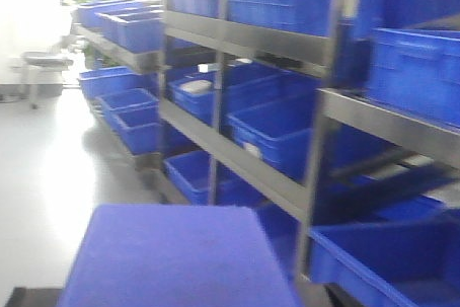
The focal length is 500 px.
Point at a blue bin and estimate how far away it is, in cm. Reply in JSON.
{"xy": [440, 75], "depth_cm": 95.9}
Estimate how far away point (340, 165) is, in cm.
133.5
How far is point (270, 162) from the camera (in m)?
1.54
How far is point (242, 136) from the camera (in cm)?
169.2
